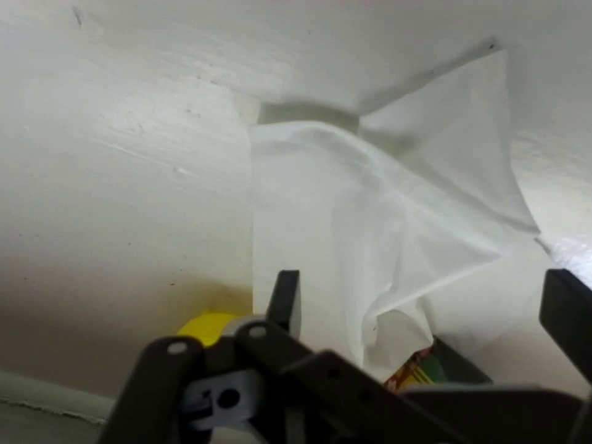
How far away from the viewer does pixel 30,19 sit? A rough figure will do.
around 183 mm
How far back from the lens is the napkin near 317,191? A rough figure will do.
around 203 mm
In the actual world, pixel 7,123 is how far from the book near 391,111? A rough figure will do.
not in frame
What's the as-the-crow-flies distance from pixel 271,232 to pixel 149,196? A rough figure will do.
around 59 mm
